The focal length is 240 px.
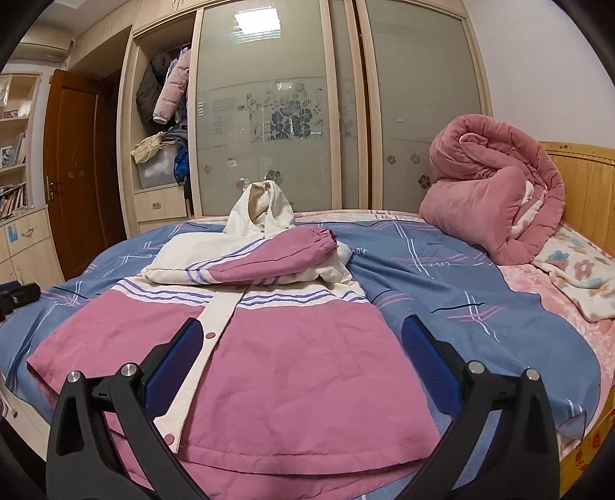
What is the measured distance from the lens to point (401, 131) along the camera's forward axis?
42.06 inches

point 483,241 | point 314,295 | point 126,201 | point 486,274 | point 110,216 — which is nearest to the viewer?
point 314,295

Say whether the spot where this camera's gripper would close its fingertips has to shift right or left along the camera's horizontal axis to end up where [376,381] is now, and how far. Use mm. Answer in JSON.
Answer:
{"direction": "right", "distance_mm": 73}

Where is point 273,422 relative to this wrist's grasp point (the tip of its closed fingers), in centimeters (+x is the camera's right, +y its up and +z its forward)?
(-3.0, -12.2, 4.8)

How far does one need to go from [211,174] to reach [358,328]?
3.866 ft

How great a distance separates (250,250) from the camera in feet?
1.723

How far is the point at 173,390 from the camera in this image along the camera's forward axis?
0.073 meters

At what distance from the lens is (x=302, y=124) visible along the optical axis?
3.559ft

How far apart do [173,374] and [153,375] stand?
13 mm

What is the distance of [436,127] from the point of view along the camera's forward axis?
3.411ft

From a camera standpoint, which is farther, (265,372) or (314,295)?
(314,295)

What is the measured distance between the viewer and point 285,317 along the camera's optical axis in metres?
0.336

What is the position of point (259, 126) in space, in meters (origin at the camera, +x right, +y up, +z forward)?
(-0.232, 0.646, 1.092)

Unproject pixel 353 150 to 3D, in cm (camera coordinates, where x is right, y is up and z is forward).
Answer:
(26.1, 52.7, 114.6)

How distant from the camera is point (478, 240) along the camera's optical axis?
1.898 feet

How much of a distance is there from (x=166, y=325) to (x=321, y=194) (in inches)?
40.82

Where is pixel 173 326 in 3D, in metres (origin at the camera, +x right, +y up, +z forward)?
(-0.199, -0.114, 0.309)

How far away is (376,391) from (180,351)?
194 mm

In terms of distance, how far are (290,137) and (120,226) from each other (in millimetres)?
2159

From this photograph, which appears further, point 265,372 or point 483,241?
point 483,241

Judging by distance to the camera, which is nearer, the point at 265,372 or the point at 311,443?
the point at 311,443

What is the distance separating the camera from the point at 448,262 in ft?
1.758

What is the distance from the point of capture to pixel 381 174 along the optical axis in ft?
3.796

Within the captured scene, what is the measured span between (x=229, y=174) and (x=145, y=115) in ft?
2.648

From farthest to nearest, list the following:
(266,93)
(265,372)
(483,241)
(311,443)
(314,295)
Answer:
1. (266,93)
2. (483,241)
3. (314,295)
4. (265,372)
5. (311,443)

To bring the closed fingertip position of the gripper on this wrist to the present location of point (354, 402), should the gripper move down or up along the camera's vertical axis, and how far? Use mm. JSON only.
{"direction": "down", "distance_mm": 107}

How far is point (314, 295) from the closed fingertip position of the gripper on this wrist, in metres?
0.268
